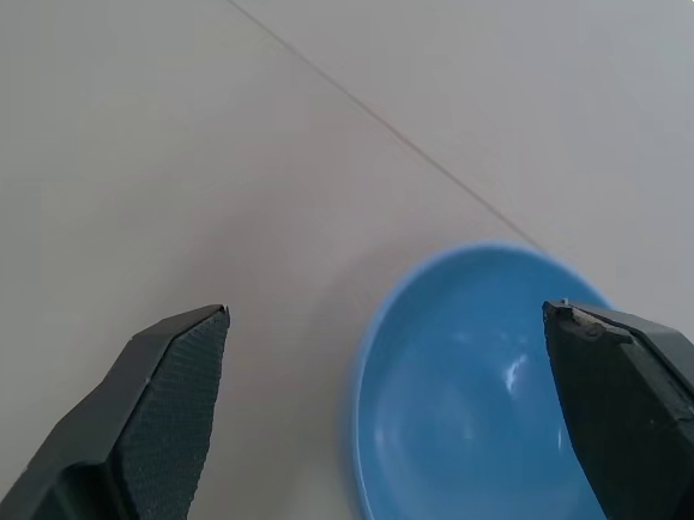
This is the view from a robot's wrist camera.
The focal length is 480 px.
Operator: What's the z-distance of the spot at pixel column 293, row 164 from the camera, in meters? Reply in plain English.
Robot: Measured from the camera, the spot at pixel column 293, row 164 is 0.248 m away.
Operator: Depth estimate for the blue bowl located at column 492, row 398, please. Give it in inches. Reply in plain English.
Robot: The depth of the blue bowl located at column 492, row 398 is 8.5 in.
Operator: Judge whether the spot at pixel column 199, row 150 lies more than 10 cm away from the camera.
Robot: yes
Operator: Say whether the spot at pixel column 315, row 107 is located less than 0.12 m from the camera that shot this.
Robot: no
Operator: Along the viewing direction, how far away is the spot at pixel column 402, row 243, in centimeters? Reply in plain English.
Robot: The estimated depth of the spot at pixel column 402, row 243 from the camera is 25.9 cm.
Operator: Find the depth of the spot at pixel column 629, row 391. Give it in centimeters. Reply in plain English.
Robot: The estimated depth of the spot at pixel column 629, row 391 from the camera is 7.0 cm.
